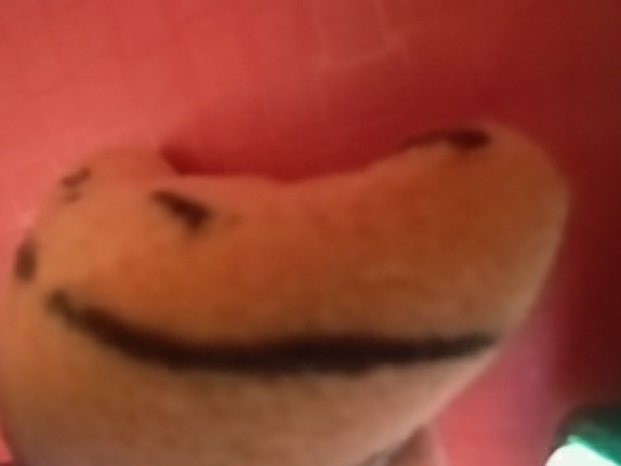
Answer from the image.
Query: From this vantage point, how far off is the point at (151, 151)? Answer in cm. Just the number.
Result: 8.7
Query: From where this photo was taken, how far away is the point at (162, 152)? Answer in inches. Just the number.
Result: 3.4
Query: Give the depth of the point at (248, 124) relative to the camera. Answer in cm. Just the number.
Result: 8.2
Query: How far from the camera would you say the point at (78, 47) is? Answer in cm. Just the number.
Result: 8.6
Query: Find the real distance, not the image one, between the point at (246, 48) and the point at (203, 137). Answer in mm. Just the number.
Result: 14
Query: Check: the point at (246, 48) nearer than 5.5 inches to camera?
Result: yes
